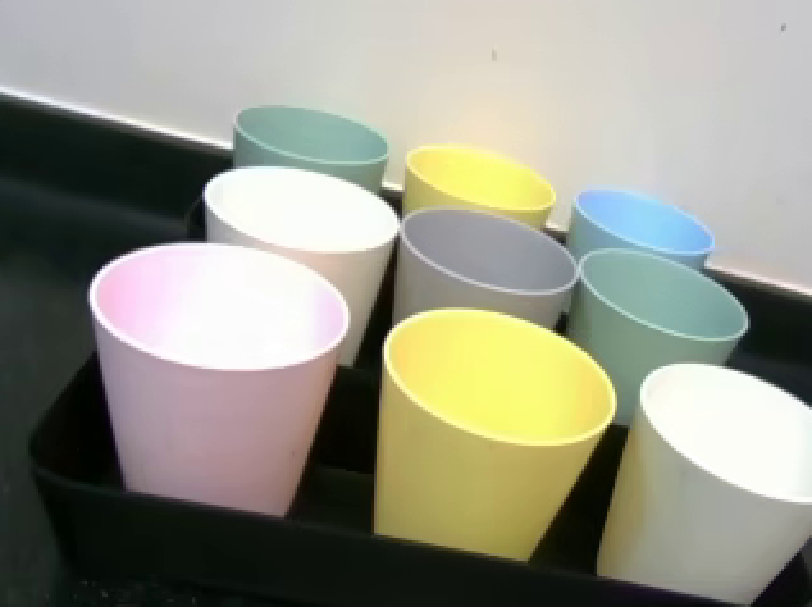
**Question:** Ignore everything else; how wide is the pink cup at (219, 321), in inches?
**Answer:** To grasp the pink cup at (219, 321), the gripper must open about 2.7 inches.

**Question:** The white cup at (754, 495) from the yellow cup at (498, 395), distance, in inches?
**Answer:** The 3D distance between the white cup at (754, 495) and the yellow cup at (498, 395) comes to 4.3 inches.

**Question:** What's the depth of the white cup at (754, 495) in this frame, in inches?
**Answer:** The range from the camera to the white cup at (754, 495) is 10.7 inches.

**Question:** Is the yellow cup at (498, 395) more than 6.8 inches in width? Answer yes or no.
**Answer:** no

